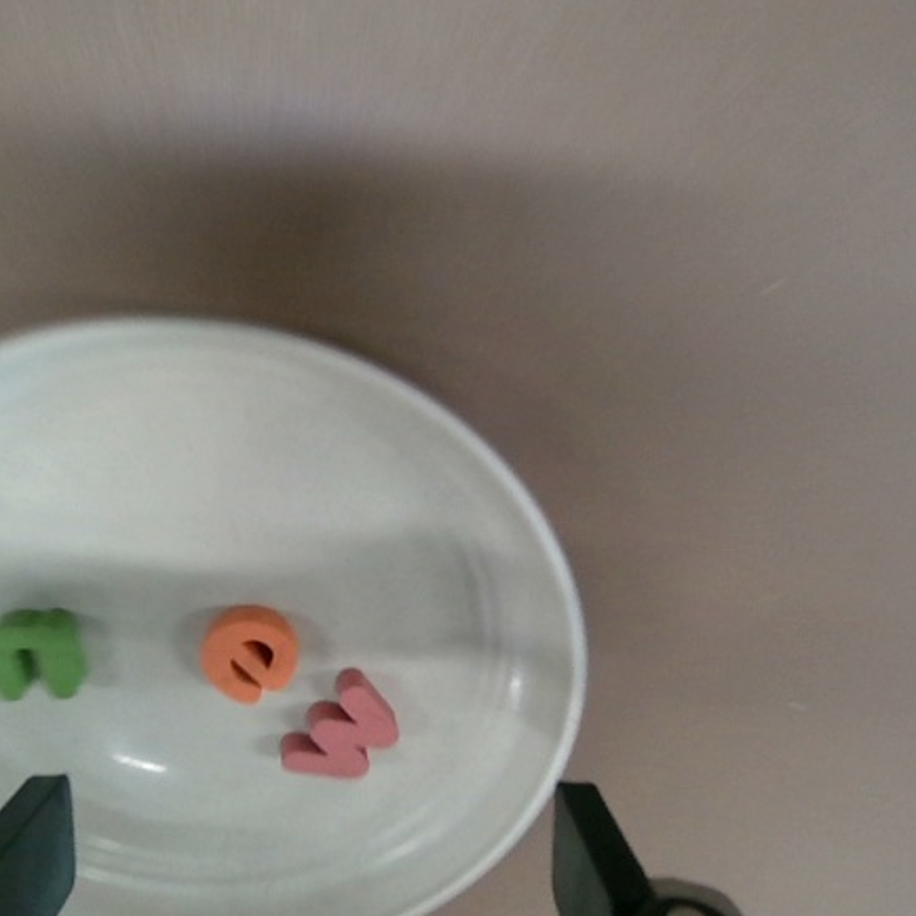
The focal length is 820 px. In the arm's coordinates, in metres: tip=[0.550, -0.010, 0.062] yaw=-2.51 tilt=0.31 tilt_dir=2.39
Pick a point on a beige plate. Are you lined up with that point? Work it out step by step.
Beige plate: pixel (518, 541)
Where the gripper would land: (318, 622)
Error right in the image ≈ 0.050 m
Error up in the image ≈ 0.031 m
Image right, in the arm's axes = (cos(yaw), sin(yaw)) = (cos(-2.51), sin(-2.51)) = (-0.807, -0.590)
Image up, in the arm's axes = (-sin(yaw), cos(yaw)) = (0.590, -0.807)
Move = error right * image right + error up * image up = 0.050 * (-0.807, -0.590) + 0.031 * (0.590, -0.807) = (-0.022, -0.055) m
Target = tip + move = (0.550, -0.010) + (-0.022, -0.055) = (0.528, -0.065) m
Distance to move = sqrt((-0.022)^2 + (-0.055)^2) = 0.059 m
Lined up (within 0.02 m)? 0.059 >= 0.02, so no
